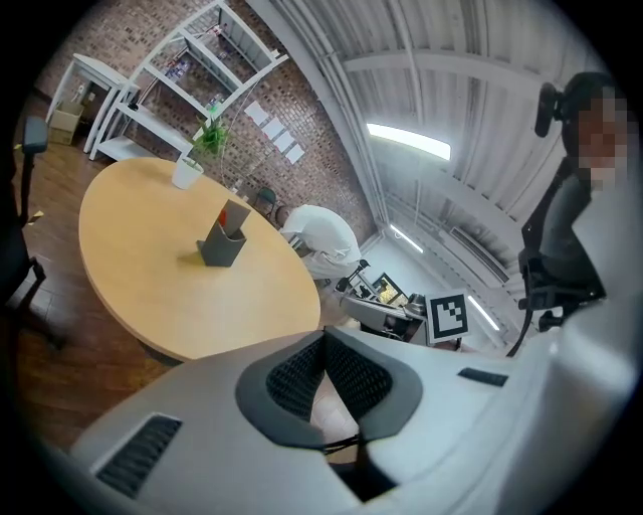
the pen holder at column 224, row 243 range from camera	0.33 meters
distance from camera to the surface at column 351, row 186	3.34 meters
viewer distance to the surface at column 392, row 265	4.76 meters
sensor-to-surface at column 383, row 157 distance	2.43 meters
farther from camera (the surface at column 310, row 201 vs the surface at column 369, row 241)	the surface at column 369, row 241
